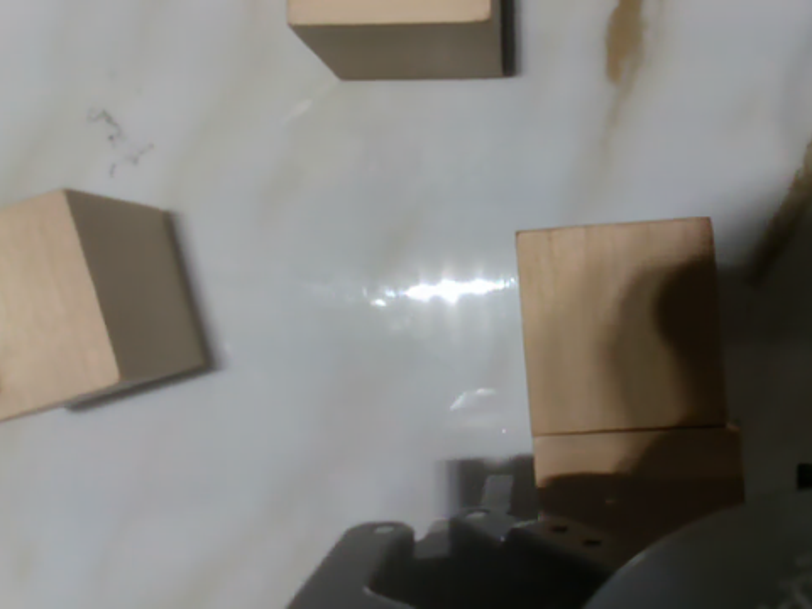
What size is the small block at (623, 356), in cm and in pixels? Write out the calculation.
Physical size ≈ 4.9 cm
Endpoints: (614, 226), (628, 428)
Size in pixels = √((628 − 614)² + (428 − 226)²) = 202 px
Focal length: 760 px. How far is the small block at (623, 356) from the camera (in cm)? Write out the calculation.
Distance from the camera = focal length × physical size / size in pixels = 760 × 4.9 / 202 = 18.4 cm
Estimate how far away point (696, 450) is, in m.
0.183
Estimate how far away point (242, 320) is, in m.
0.236
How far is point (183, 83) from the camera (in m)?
0.236
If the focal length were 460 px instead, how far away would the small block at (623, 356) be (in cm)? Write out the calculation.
Distance from the camera = focal length × physical size / size in pixels = 460 × 4.9 / 202 = 11.2 cm
